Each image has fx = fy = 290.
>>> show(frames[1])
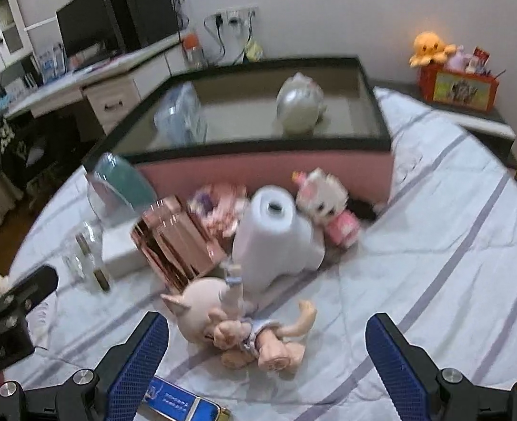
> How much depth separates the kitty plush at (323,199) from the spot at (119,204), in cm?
7.6 cm
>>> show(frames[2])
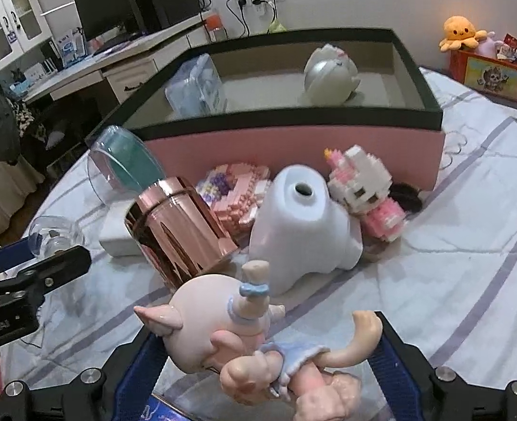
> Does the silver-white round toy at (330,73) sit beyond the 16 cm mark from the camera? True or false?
True
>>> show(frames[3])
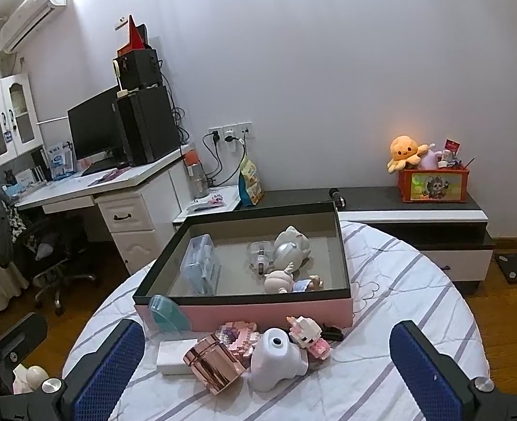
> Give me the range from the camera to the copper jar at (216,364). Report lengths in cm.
25.5 cm
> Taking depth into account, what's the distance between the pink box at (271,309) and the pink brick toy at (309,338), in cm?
6.3 cm
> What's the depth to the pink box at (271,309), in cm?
31.9 cm
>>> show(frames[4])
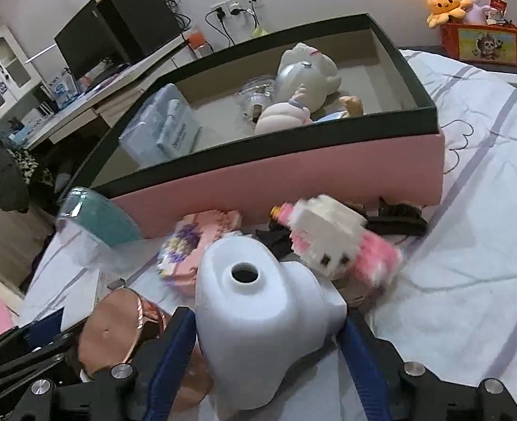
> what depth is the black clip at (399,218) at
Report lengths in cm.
13.3 cm
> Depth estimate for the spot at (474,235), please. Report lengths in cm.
11.6 cm
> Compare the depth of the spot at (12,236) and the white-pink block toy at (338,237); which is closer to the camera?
The white-pink block toy at (338,237)
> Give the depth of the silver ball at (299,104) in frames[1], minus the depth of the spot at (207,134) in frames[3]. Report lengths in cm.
-128.4 cm
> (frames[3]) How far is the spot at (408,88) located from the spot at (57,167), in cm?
242.9 cm
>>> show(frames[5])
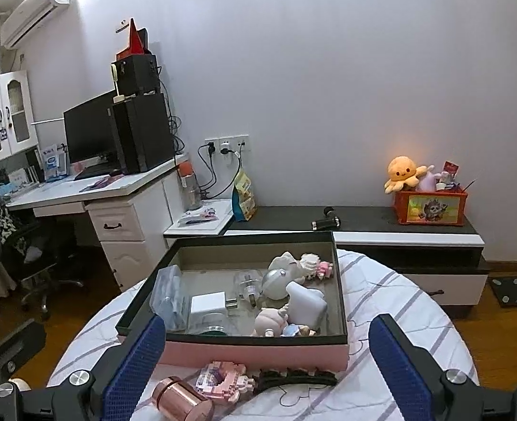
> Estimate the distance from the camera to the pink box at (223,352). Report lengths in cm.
29.3 cm
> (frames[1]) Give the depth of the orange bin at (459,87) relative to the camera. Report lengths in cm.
89.8 cm
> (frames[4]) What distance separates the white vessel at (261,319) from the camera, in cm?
8.5 cm
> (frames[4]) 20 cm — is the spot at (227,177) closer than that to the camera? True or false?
True
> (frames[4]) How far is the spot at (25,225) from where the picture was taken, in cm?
182.5 cm
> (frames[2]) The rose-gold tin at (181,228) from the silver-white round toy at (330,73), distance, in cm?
19.1 cm
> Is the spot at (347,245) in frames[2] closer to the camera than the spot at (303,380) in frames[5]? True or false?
True
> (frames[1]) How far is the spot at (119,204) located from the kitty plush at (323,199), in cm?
18.5 cm
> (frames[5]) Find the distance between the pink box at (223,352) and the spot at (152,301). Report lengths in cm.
12.6 cm
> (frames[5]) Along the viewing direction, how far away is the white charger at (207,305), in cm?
38.4 cm
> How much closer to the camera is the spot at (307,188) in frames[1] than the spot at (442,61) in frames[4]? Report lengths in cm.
5.0 cm
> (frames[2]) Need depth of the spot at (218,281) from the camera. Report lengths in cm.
10.4 cm
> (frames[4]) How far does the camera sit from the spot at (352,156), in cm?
13.1 cm
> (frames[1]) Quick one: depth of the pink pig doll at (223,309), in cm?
14.4 cm
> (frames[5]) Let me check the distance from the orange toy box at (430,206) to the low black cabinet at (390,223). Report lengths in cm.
20.4 cm
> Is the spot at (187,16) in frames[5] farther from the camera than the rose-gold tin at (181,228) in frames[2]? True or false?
True
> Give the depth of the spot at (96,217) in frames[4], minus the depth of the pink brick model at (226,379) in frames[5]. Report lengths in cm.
-9.1 cm
